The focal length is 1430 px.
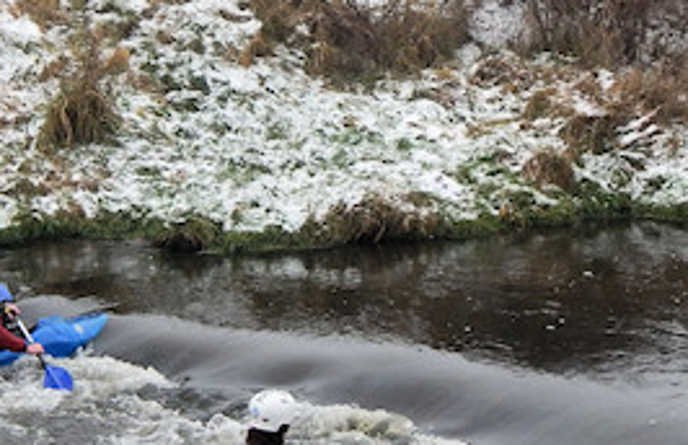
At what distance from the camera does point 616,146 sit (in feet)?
62.5

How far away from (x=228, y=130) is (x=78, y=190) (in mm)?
2404

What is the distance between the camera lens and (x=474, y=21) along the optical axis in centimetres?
2256

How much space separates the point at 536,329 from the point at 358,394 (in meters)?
2.28

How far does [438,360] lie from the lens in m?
13.1

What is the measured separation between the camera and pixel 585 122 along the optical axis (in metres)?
19.2

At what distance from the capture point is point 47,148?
19.1m

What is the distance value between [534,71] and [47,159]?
7104mm

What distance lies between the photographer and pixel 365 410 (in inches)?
479

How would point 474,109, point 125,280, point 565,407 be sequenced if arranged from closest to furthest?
point 565,407 < point 125,280 < point 474,109

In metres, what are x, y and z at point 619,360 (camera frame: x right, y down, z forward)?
(2.50, 1.25, 12.88)

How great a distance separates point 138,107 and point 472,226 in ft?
17.2

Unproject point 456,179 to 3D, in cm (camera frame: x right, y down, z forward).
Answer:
(146, -55, 1859)

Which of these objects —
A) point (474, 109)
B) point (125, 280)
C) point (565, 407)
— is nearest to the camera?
point (565, 407)

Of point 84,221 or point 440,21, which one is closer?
point 84,221

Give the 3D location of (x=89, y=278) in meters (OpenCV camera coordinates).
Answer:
(-2.92, 0.64, 16.44)

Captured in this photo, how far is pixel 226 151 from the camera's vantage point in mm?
19345

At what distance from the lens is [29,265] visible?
17.0 meters

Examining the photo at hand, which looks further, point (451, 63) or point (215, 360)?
point (451, 63)

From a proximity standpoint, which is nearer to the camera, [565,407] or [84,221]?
[565,407]

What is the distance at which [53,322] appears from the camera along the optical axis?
13987mm

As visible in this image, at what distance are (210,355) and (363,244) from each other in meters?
4.36

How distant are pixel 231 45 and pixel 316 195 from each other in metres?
4.15
